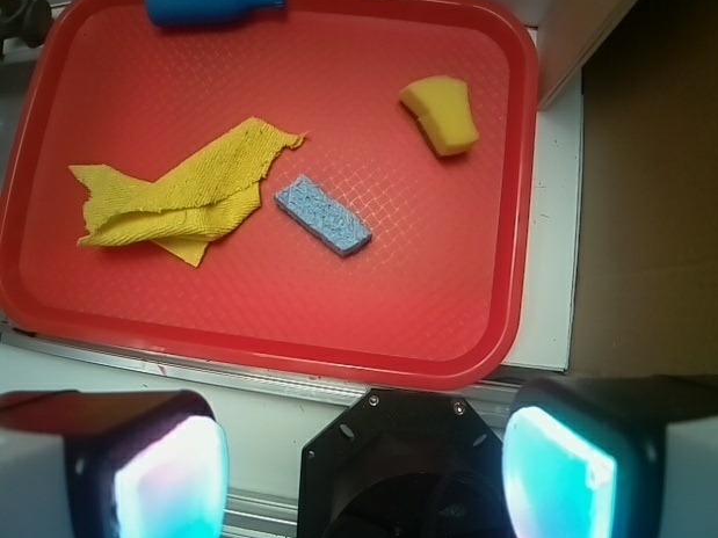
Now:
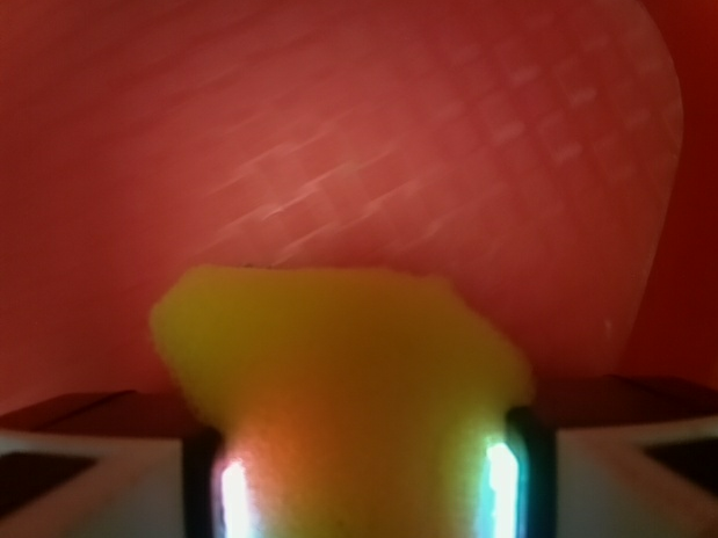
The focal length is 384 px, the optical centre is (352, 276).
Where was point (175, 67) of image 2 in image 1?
[364, 57]
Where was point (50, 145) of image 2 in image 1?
[333, 82]
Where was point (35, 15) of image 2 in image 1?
[316, 47]
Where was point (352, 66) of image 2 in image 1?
[409, 48]
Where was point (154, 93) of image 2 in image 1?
[360, 64]
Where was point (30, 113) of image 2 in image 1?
[324, 74]
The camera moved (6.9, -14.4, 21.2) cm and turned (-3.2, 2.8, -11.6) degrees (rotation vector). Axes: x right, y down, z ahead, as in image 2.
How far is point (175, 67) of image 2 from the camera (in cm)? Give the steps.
Same point in image 1: (364, 57)
Lens distortion: too large to triangulate
Depth by eye ~ 7.9 cm
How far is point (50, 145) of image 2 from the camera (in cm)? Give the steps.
Same point in image 1: (333, 82)
Lens distortion: too large to triangulate
Depth by eye ~ 7.8 cm
